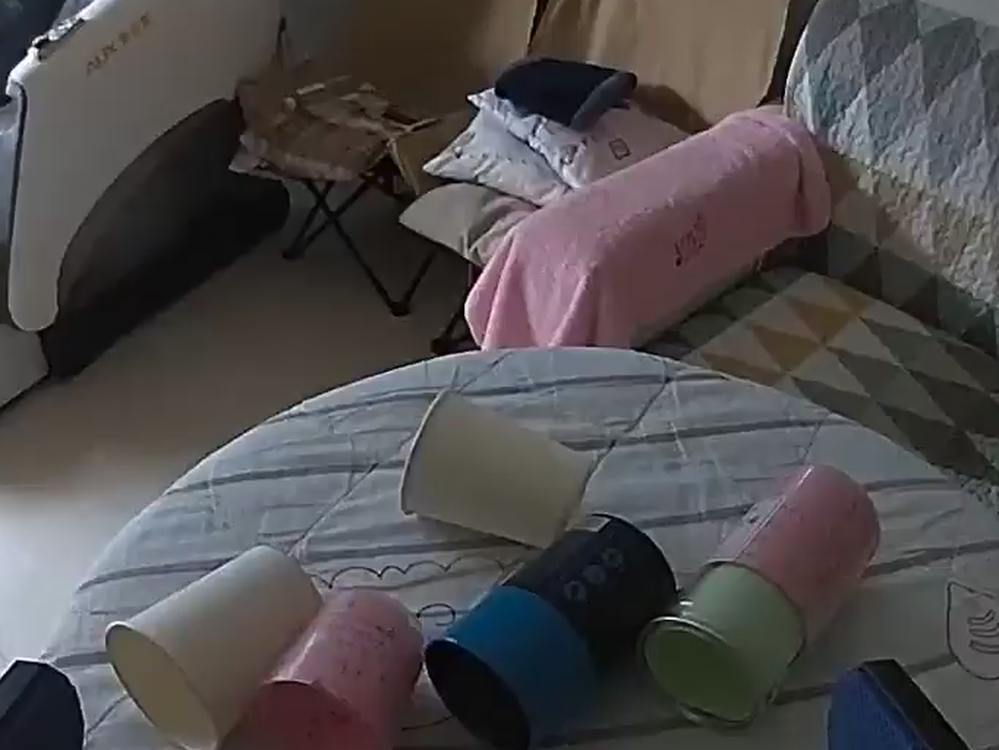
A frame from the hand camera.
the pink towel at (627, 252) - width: 21 cm.
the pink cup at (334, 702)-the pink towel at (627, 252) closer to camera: The pink cup.
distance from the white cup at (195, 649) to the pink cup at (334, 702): 7 cm.
